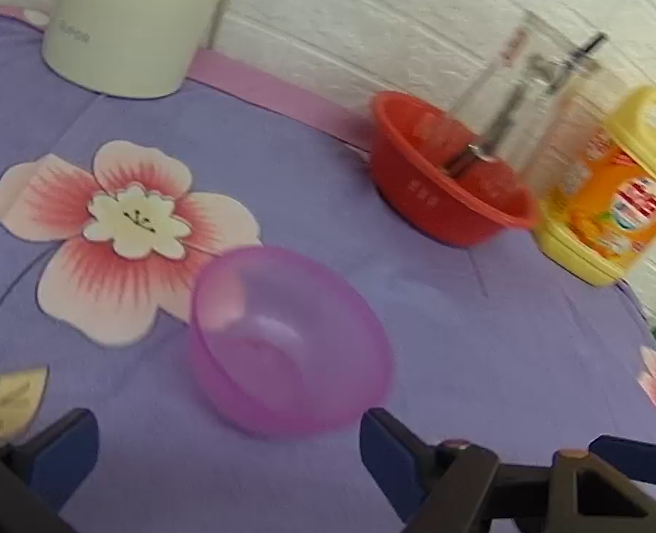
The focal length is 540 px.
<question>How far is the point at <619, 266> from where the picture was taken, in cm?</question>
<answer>Approximately 58.5 centimetres.</answer>
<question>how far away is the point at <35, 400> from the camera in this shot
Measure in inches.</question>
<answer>Maybe 7.6 inches.</answer>
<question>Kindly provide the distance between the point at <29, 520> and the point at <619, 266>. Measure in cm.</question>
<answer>approx 65.8 centimetres</answer>
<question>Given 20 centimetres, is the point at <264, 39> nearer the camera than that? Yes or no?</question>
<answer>No.</answer>
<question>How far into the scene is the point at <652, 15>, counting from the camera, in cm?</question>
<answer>I'd estimate 49.0 centimetres.</answer>
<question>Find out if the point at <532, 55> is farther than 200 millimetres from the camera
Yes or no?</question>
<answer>Yes.</answer>
